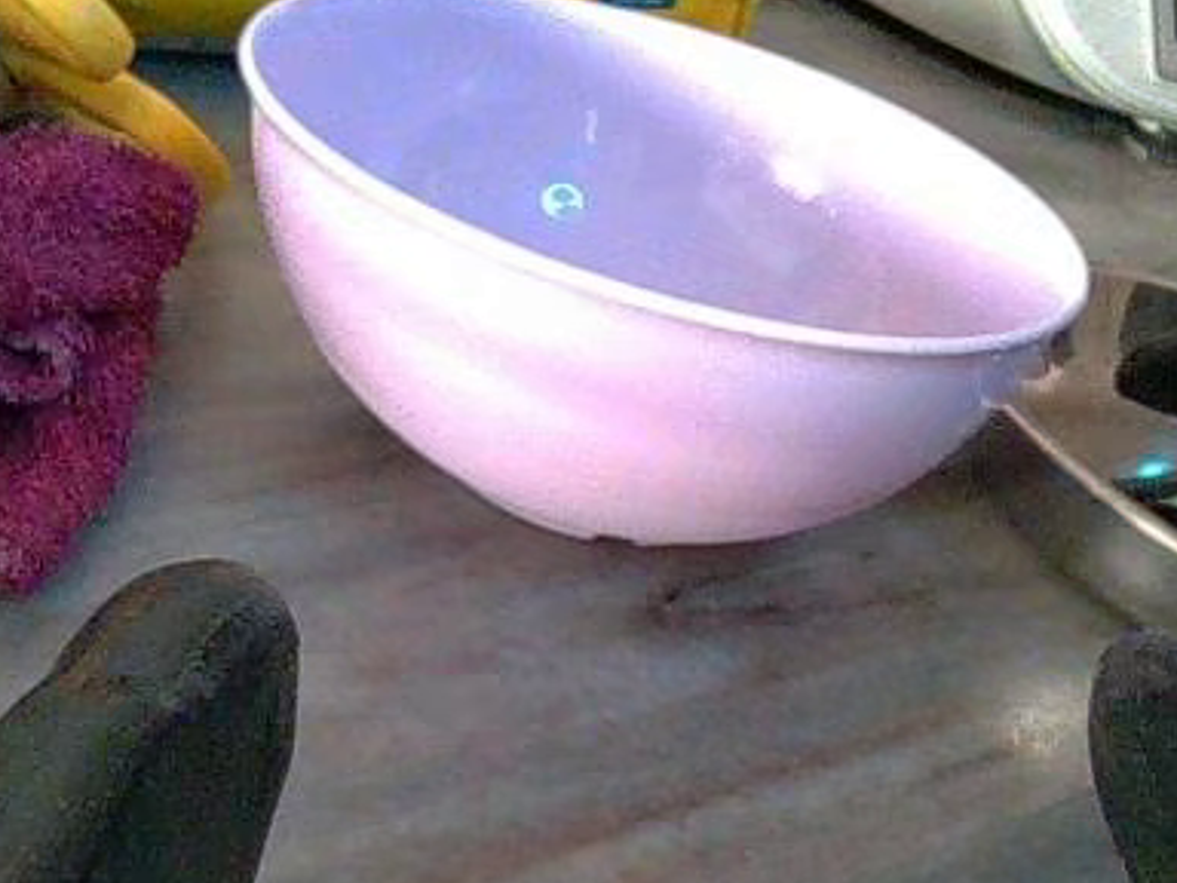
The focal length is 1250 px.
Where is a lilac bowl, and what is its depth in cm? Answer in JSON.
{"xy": [629, 344], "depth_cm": 15.2}
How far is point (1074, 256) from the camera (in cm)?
20.4
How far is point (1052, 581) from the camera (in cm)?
24.0
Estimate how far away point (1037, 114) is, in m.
0.53
